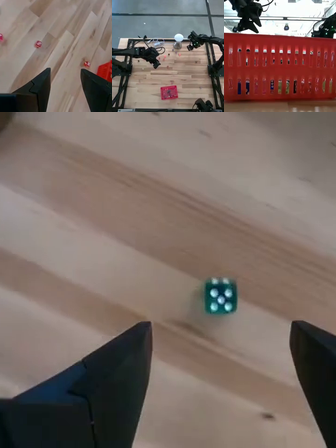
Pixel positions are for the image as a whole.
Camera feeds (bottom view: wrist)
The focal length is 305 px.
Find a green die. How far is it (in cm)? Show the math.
Pixel: (219, 297)
Opposite edges: (220, 277), (220, 315)
Apparent size = 315 − 277 = 38 px
True size ≈ 1.8 cm
Distance = focal length × true size / apparent size = 305 × 1.8 / 38 = 14.4 cm
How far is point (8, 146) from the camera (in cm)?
13.8
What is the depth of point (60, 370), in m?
0.152
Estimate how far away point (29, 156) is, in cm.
13.9
